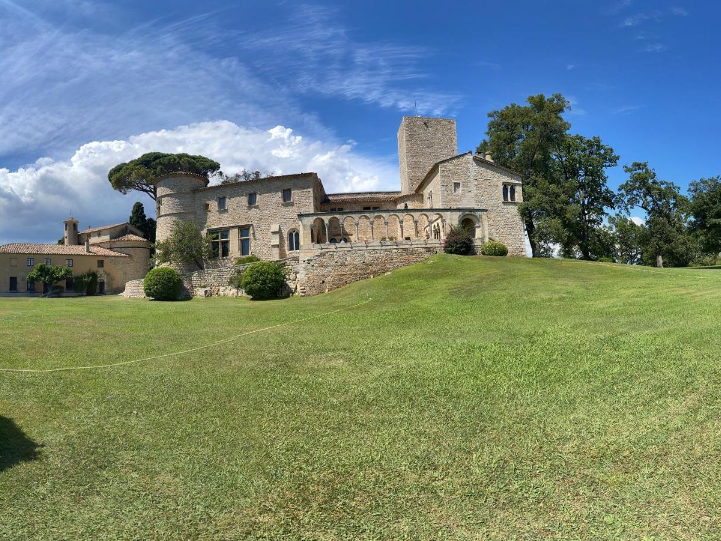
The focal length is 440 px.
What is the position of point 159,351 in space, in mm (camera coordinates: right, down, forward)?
(-5249, 2127, 11500)

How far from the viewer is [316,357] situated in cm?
1039

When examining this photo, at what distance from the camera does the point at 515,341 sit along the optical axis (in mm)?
10481

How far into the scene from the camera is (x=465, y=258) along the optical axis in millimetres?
27956

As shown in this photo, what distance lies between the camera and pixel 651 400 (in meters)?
7.03

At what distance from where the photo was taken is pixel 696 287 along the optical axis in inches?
648

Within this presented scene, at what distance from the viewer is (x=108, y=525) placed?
475 cm

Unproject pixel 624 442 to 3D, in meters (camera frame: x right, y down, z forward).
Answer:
(3.56, 2.32, 5.99)

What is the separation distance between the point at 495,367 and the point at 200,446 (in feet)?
18.5

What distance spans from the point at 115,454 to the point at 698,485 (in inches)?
288

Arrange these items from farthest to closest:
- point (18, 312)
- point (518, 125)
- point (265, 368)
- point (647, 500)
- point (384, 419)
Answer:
point (518, 125) → point (18, 312) → point (265, 368) → point (384, 419) → point (647, 500)

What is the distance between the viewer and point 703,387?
7186 millimetres

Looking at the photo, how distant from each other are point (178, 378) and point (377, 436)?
15.8ft

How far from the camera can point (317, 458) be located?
236 inches

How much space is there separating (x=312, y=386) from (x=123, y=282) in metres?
43.8

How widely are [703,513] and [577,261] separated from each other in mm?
29627

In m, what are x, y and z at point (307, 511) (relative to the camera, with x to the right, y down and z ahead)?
(-0.60, 2.74, 5.01)

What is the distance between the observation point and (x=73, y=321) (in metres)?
16.0

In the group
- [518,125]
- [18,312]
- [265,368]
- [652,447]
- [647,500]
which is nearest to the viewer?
[647,500]

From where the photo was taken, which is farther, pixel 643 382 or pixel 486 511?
pixel 643 382

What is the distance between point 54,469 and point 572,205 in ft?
132

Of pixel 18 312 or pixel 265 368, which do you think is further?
pixel 18 312

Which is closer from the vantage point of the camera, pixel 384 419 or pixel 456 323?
pixel 384 419
